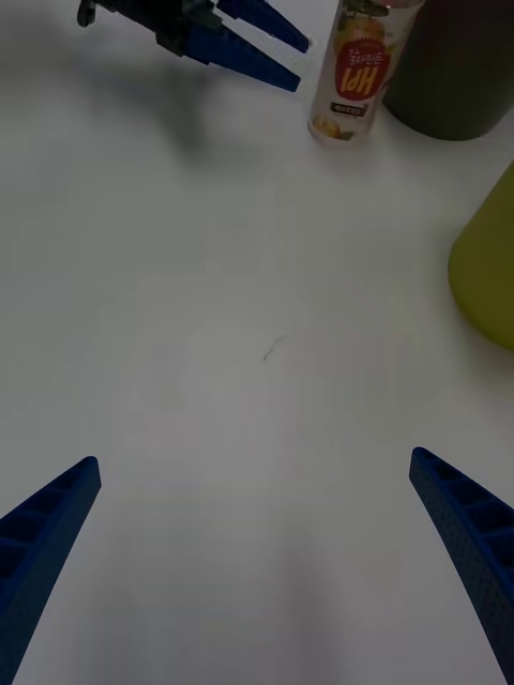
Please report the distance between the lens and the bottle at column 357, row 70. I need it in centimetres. 36.4 centimetres
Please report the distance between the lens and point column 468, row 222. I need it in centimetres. 38.1 centimetres
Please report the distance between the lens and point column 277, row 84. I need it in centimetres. 33.0 centimetres
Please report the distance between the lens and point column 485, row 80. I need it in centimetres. 40.7 centimetres
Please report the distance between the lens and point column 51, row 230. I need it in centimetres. 35.5 centimetres
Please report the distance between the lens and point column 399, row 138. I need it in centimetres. 46.8 centimetres
